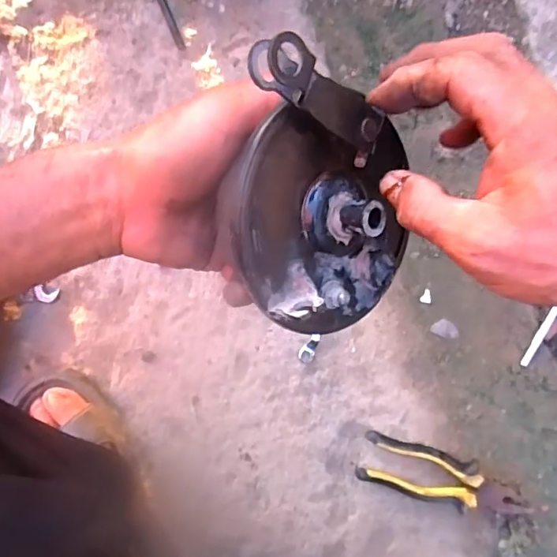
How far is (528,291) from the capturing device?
22.1cm

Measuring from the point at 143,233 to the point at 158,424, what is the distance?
1.185 feet

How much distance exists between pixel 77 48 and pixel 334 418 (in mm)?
513

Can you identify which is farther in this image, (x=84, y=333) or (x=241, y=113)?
(x=84, y=333)

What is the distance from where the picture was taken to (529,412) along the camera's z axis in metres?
0.576

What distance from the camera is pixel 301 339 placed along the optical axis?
22.13 inches

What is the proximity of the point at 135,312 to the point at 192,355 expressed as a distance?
0.081m

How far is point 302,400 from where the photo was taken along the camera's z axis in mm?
565

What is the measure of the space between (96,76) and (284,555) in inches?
22.86

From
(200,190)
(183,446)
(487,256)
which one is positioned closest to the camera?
(487,256)

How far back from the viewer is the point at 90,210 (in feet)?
0.816

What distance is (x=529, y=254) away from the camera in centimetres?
21.1

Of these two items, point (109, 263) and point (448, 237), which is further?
point (109, 263)

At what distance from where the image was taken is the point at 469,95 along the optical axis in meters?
0.217

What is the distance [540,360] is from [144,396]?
0.453 m

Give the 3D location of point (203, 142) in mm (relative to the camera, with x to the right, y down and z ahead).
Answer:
(-35, -63, 233)

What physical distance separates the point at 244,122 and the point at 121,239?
9.0 centimetres

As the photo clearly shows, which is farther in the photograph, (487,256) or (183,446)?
(183,446)

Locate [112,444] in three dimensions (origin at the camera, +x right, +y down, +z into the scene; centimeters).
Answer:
(-17.6, 17.6, 53.1)

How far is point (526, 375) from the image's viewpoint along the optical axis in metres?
0.577

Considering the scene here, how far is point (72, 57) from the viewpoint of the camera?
22.52 inches

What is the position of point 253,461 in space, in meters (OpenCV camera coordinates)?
(-0.028, 0.205, 0.558)

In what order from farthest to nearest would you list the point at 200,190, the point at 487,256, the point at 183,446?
1. the point at 183,446
2. the point at 200,190
3. the point at 487,256
